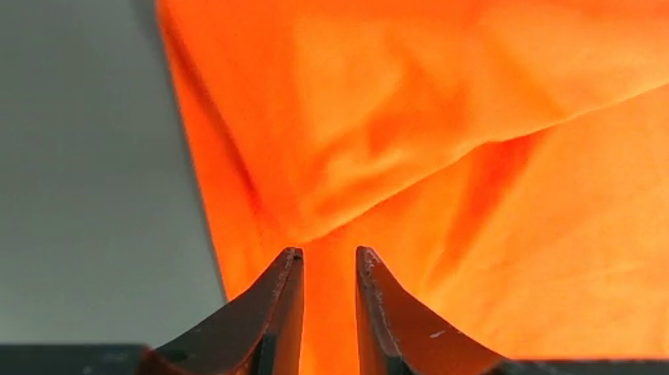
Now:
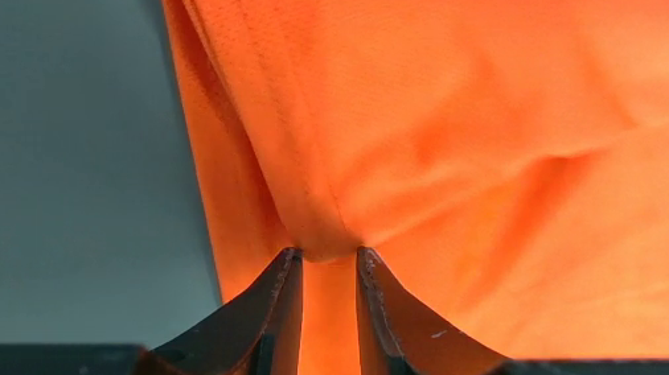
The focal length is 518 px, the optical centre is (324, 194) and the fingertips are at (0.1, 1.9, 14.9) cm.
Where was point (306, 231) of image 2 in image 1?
[286, 216]
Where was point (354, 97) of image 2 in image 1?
[312, 97]
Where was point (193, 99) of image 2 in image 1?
[189, 104]
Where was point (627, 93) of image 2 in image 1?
[549, 87]
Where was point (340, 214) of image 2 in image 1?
[312, 199]
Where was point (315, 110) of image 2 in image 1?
[281, 109]
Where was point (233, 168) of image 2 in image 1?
[224, 164]
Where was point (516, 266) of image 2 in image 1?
[479, 245]
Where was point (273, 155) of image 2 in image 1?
[252, 151]
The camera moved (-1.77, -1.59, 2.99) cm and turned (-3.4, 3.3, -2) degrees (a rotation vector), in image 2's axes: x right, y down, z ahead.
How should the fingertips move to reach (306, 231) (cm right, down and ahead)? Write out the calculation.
Same point in image 1: (286, 216)
Lens distortion: small
With the camera's turn undone = (286, 216) rotated by (3.4, -3.3, 2) degrees = (256, 183)
Parallax in x = 256 - 306 = -50 px
Pixels from centre = 256 - 324 = -68 px
Depth = (focal length · move right - pixels from centre · move ahead) / parallax = (518 · (-1.77) - (-68) · 2.99) / (-50) = (-916.86 - (-203.32)) / (-50) = -713.54 / (-50) = 14.3 cm
Right of the camera = (x - centre x) · depth / focal length = (306 - 324) · 14.3 / 518 = -0.5 cm
Down from the camera = (y - centre y) · depth / focal length = (231 - 194) · 14.3 / 518 = 1.0 cm
Offset = (right, down, depth) - fingertips = (-0.5, 1.0, 14.3) - (0.1, 1.9, 14.9) = (-0.6, -0.9, -0.6) cm
Between the fingers? maybe
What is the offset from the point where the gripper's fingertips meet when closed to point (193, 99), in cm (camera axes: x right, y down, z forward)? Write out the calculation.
Same point in image 1: (189, 104)
Lens distortion: small
With the camera's turn undone = (189, 104) rotated by (3.4, -3.3, 2) degrees = (159, 65)
Parallax in x = 159 - 193 = -34 px
Pixels from centre = 159 - 324 = -165 px
Depth = (focal length · move right - pixels from centre · move ahead) / parallax = (518 · (-1.77) - (-165) · 2.99) / (-34) = (-916.86 - (-493.35)) / (-34) = -423.51 / (-34) = 12.5 cm
Right of the camera = (x - centre x) · depth / focal length = (193 - 324) · 12.5 / 518 = -3.2 cm
Down from the camera = (y - centre y) · depth / focal length = (99 - 194) · 12.5 / 518 = -2.3 cm
Offset = (right, down, depth) - fingertips = (-3.2, -2.3, 12.5) - (0.1, 1.9, 14.9) = (-3.3, -4.2, -2.4) cm
Between the fingers? no
